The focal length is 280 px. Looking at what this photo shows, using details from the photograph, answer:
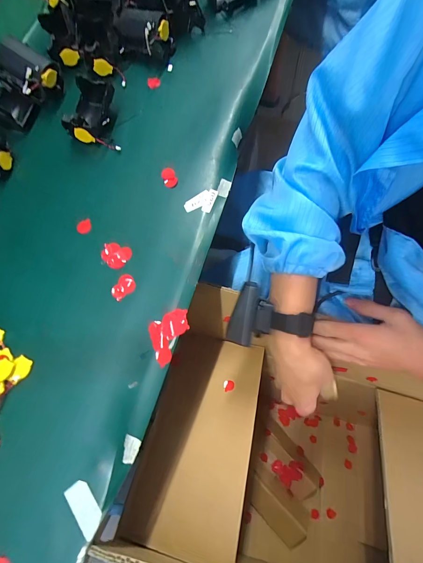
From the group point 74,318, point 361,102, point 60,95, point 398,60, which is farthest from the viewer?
point 60,95

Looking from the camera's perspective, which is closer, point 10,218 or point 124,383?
point 124,383

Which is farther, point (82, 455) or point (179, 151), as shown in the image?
point (179, 151)

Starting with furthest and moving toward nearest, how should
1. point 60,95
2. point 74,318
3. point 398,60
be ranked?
point 60,95, point 74,318, point 398,60

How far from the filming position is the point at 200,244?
307mm

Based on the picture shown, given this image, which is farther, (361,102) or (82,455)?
(82,455)

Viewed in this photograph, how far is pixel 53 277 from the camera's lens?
1.003 ft

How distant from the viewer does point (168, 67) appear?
0.394m

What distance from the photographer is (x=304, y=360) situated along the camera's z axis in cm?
32.0

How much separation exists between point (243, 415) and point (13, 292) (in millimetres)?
334

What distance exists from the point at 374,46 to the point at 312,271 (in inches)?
7.49

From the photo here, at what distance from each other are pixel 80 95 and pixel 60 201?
15.4cm

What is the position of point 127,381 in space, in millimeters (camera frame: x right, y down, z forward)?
(-80, 95, 267)

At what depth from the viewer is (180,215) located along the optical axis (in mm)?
322

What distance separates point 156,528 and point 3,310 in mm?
305

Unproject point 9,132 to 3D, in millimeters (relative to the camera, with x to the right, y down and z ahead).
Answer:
(-269, -199, 372)

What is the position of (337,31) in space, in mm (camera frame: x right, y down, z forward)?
(385, -763, 857)

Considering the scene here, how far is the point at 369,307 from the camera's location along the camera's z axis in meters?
0.345

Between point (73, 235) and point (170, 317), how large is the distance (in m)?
0.150

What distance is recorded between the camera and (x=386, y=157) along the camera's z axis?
0.216 metres

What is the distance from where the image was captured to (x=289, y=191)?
0.293 meters

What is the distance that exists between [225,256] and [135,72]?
29.3 cm

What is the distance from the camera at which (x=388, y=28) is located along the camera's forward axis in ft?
0.680
